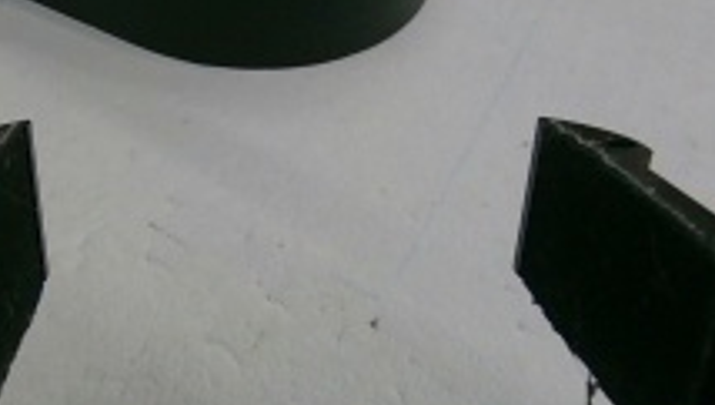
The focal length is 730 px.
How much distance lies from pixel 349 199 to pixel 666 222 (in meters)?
0.132

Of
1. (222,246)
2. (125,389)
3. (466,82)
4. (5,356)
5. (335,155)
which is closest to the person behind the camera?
(5,356)

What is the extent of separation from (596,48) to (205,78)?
14.5 cm

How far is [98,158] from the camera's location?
0.208 meters

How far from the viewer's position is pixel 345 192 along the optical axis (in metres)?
0.217

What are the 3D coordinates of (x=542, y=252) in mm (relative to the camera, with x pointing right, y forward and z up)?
(26, 113, -7)

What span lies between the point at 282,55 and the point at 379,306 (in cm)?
9.7

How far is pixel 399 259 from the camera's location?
0.204 metres

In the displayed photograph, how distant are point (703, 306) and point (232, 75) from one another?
0.186 m

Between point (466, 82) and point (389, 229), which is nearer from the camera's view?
point (389, 229)

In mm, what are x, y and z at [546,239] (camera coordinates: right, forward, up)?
(27, 112, -5)

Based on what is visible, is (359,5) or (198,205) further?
(359,5)

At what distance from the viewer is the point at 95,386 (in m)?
0.162

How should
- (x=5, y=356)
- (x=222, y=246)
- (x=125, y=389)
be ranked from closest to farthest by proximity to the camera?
1. (x=5, y=356)
2. (x=125, y=389)
3. (x=222, y=246)

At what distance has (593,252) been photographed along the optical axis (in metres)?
0.101

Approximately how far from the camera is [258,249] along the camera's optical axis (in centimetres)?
19.7

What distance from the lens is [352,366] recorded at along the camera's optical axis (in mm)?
179

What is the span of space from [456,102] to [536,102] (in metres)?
0.028

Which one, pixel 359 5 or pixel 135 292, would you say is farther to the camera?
pixel 359 5

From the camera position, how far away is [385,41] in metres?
0.269

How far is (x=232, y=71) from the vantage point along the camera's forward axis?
244mm

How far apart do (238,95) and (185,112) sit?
0.020 meters

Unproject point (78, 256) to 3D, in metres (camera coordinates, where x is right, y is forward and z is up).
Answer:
(-0.074, 0.184, -0.014)
